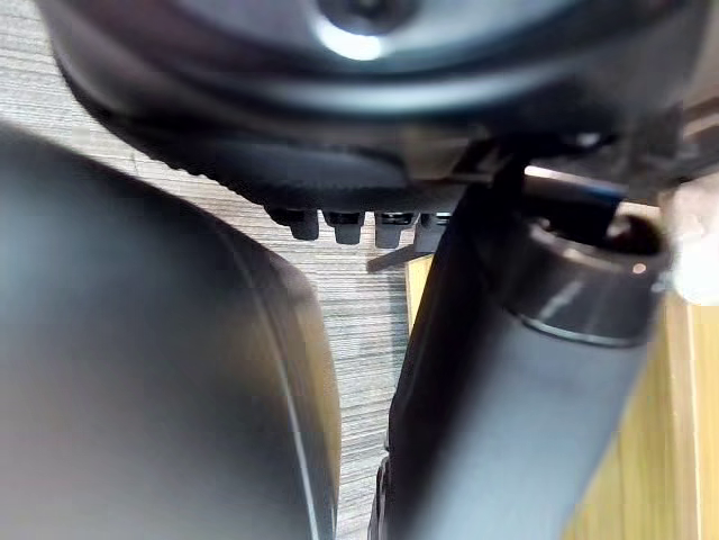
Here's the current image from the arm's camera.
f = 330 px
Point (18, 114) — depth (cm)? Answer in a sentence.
The z-distance from the camera to point (18, 114) is 39.0 centimeters.
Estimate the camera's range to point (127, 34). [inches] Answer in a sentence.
The distance between the lens and point (127, 34) is 1.5 inches.
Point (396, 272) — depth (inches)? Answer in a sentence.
From the lens, point (396, 272) is about 24.1 inches away.
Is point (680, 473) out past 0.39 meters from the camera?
no
